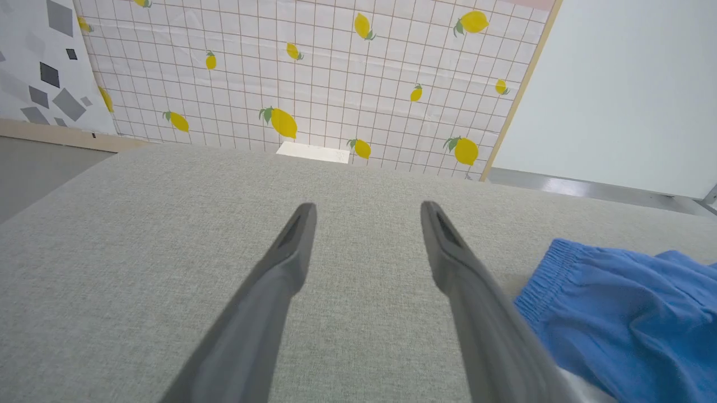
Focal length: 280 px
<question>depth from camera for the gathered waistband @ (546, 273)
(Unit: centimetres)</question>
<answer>21.2 cm</answer>
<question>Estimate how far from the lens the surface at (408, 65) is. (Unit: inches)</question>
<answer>29.1 in</answer>
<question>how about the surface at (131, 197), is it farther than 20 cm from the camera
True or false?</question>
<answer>True</answer>
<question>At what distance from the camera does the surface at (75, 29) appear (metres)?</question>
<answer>0.703 m</answer>
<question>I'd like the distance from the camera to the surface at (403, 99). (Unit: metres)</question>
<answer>0.790 m</answer>
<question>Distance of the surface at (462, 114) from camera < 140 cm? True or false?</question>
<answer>True</answer>
